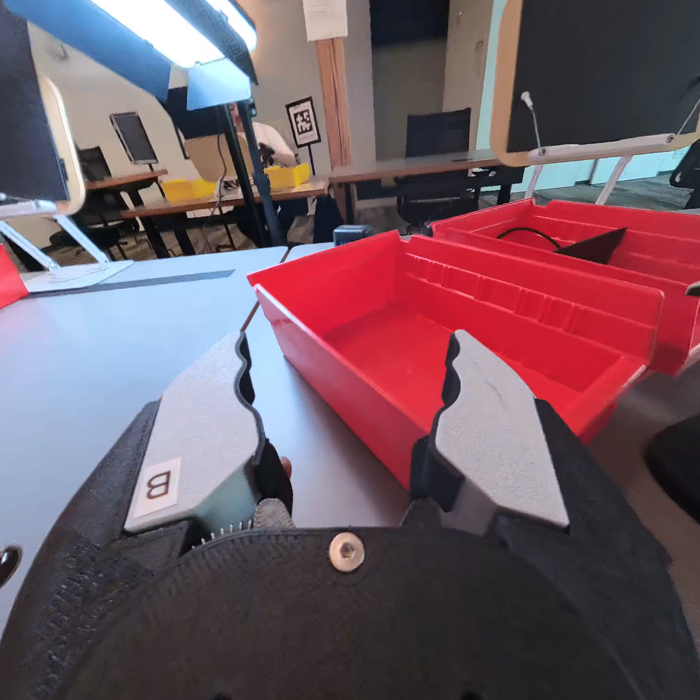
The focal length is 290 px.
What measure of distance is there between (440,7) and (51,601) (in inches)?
292.22

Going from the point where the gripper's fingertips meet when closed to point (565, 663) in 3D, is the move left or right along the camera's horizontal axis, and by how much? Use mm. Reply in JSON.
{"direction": "right", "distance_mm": 29}

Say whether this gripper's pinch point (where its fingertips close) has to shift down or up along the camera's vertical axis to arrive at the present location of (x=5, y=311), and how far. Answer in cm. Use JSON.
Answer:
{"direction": "up", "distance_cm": 6.6}

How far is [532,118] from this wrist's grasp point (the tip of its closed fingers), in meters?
0.574

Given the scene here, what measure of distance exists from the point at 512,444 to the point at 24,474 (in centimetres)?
37.7

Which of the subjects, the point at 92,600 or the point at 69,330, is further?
the point at 69,330

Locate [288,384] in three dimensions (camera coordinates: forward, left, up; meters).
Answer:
(0.318, 0.066, -0.038)

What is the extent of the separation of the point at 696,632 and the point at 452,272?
0.303 meters

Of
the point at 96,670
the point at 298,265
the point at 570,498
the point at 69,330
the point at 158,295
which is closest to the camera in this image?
the point at 96,670

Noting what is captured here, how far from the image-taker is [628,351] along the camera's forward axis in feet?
0.725

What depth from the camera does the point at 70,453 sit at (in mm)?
268

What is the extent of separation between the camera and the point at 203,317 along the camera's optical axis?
1.523 ft

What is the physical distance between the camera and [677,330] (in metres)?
0.231

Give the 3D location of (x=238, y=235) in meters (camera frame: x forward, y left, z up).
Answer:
(3.207, 1.216, 1.252)

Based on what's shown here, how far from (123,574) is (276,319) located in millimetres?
244

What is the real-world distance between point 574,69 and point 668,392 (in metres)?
0.506

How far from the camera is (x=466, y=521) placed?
0.219 feet

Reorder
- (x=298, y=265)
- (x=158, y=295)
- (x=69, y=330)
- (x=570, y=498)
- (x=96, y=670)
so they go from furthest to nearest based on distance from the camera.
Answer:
(x=158, y=295)
(x=69, y=330)
(x=298, y=265)
(x=570, y=498)
(x=96, y=670)

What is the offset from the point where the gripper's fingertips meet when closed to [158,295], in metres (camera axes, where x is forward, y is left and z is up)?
(0.414, 0.363, 0.095)

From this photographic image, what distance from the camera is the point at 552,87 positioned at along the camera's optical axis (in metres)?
0.459

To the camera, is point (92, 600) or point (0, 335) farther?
point (0, 335)

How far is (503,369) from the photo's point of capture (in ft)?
0.322

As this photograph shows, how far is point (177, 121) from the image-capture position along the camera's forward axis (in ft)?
4.815

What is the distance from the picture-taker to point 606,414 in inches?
8.35

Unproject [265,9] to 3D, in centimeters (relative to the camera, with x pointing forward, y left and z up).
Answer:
(465.2, 133.7, 539.7)

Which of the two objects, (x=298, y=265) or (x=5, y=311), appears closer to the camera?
(x=298, y=265)

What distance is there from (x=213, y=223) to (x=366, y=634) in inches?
84.31
